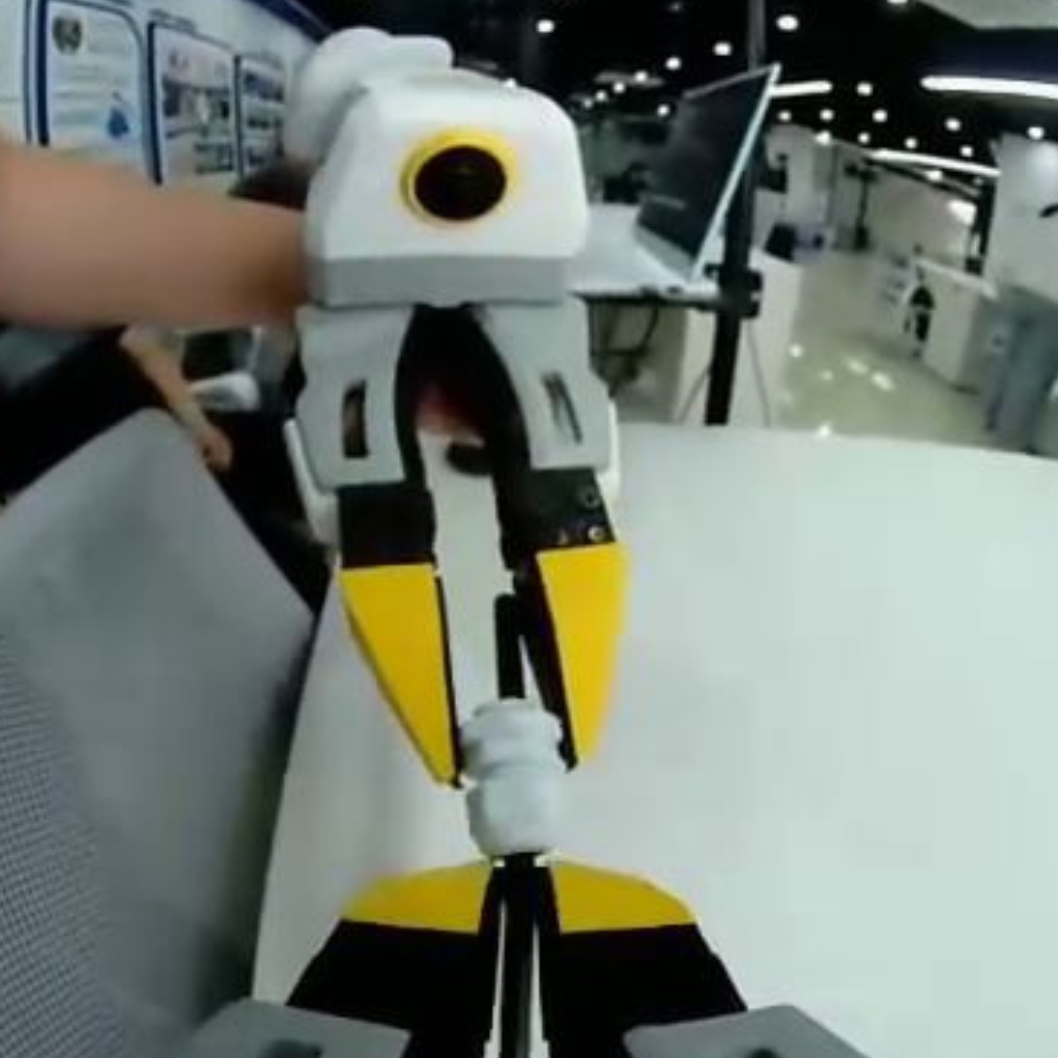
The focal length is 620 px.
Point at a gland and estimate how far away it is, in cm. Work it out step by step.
Location: (514, 760)
Opposite edges: (465, 783), (566, 771)
Span in pixels = √((566 − 465)² + (783 − 771)²) = 102 px
True span ≈ 2.1 cm
Distance from the camera = focal length × true span / span in pixels = 620 × 2.1 / 102 = 12.8 cm
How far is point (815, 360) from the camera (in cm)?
336.2
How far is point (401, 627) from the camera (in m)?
0.130
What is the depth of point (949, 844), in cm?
23.1
